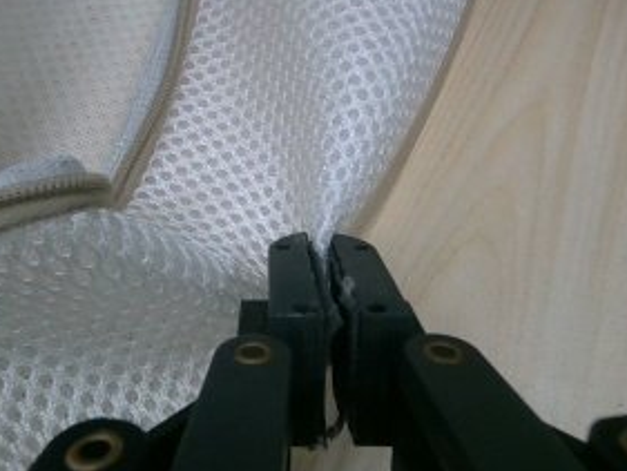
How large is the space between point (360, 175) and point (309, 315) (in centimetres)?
3.6

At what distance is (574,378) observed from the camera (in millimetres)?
114

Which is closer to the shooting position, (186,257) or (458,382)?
(458,382)

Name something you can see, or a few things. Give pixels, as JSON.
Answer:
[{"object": "mesh", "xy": [30, 342]}]

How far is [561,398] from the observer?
11.3 centimetres

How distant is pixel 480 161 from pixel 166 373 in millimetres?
94

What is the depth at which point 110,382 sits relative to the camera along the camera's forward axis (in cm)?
8.4

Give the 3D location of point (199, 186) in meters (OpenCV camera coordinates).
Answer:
(-0.024, -0.010, 0.100)

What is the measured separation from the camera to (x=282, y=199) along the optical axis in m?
0.10

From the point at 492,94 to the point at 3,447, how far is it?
0.456 feet

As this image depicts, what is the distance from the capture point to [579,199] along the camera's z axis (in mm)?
130

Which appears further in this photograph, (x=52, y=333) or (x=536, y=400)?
(x=536, y=400)

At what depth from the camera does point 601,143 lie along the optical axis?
5.35 inches

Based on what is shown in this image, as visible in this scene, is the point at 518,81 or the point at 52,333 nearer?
the point at 52,333

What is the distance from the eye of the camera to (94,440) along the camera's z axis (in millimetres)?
53

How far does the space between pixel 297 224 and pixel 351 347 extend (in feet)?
0.10

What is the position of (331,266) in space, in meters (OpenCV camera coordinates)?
(0.003, 0.006, 0.091)

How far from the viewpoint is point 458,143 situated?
0.13 metres
